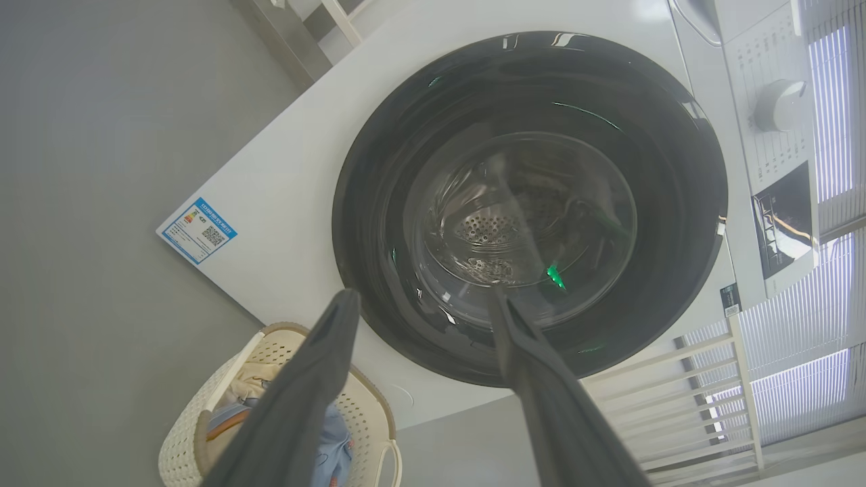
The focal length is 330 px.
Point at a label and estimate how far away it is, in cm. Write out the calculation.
Location: (199, 232)
Opposite edges: (181, 215), (216, 249)
Apparent size = √((216 - 181)² + (249 - 215)²) = 49 px
Physical size ≈ 6.5 cm
Distance from the camera = focal length · physical size / apparent size = 330 · 6.5 / 49 = 43.8 cm
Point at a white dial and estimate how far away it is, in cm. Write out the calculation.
Location: (783, 107)
Opposite edges: (781, 80), (781, 131)
Apparent size = 131 - 80 = 51 px
Physical size ≈ 5.2 cm
Distance from the camera = focal length · physical size / apparent size = 330 · 5.2 / 51 = 33.6 cm
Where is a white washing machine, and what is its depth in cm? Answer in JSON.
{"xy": [551, 147], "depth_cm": 38.4}
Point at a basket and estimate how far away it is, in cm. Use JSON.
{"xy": [185, 462], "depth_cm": 31.8}
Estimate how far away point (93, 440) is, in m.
0.33
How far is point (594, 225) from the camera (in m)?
0.43
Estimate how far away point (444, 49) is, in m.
0.32
